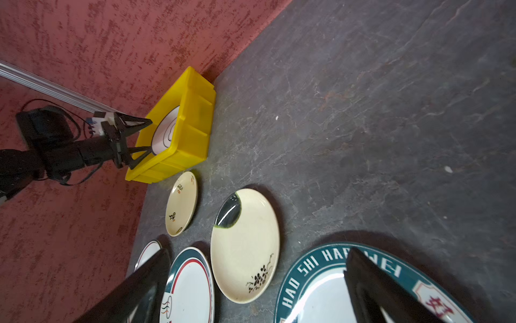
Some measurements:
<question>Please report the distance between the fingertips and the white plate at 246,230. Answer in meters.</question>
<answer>0.216 m</answer>
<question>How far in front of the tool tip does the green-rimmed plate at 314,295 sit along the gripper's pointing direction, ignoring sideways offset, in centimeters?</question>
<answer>5.2 cm</answer>
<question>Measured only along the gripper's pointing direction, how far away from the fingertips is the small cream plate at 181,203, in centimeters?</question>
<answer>32.0 cm</answer>
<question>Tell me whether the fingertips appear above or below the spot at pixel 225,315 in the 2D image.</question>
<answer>above</answer>
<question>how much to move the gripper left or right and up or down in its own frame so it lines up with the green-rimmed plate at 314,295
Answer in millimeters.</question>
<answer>right: 68 mm / down: 130 mm</answer>
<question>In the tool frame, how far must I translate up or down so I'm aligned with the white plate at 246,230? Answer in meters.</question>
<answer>down: 0.149 m</answer>
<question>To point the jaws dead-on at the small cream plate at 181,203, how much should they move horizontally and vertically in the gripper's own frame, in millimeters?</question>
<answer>left: 191 mm / down: 234 mm</answer>
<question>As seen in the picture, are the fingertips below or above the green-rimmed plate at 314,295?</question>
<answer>above</answer>
